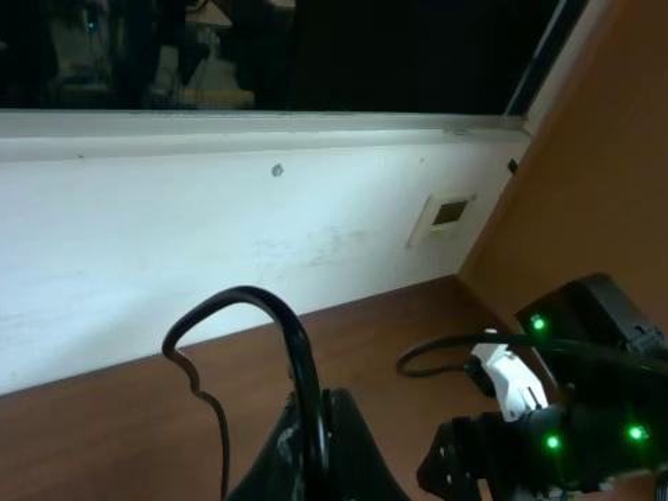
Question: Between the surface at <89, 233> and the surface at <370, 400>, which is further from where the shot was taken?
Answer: The surface at <370, 400>.

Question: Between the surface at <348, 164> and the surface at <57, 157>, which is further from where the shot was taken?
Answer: The surface at <348, 164>.

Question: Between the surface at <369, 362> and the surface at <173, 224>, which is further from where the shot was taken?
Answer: The surface at <369, 362>.

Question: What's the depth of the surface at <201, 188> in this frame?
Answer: 575 mm.

